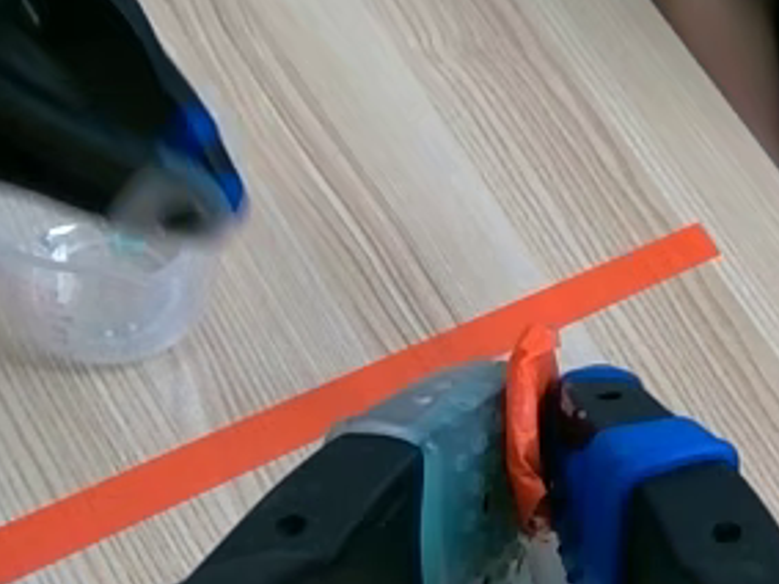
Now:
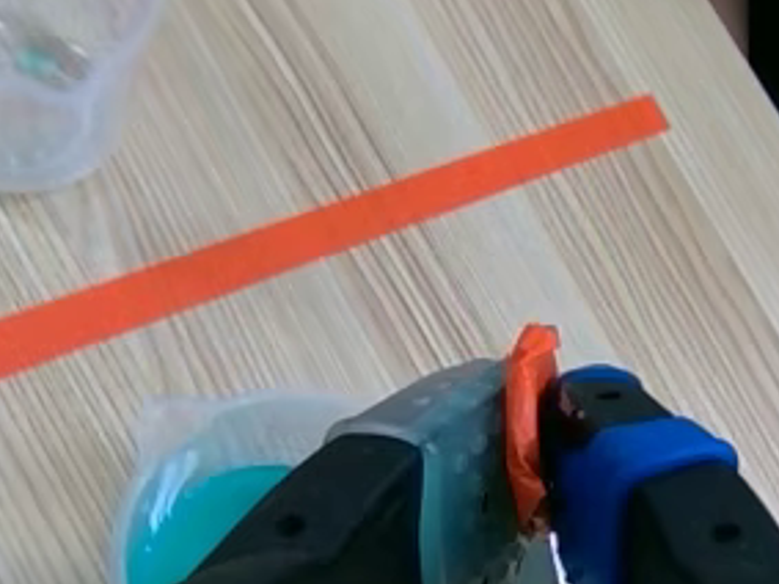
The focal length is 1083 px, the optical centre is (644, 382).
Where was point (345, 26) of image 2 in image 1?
[407, 184]
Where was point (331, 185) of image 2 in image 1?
[401, 334]
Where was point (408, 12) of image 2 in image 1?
[465, 166]
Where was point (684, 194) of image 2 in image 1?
[737, 316]
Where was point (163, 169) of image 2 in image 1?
[245, 331]
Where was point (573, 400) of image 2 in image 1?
on the gripper
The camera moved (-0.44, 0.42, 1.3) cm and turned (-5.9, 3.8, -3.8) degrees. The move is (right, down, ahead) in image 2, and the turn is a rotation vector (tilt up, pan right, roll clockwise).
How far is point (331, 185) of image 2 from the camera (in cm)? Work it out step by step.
In image 1: (401, 334)
Lens distortion: small
With the camera's turn undone = (401, 334) rotated by (5.9, -3.8, 3.8) degrees = (329, 201)
Shift in y = 201 - 185 = 16 px
Pixels from centre = 201 - 382 = -181 px
Depth = (focal length · move down - pixels from centre · move ahead) / shift = (1083 · 0.42 - (-181) · 1.3) / 16 = (454.86 - (-235.3)) / 16 = 690.16 / 16 = 43.1 cm
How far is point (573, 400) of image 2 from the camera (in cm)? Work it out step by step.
In image 1: it moves with the camera, so can't triangulate
Depth by eye ≈ 11.5 cm
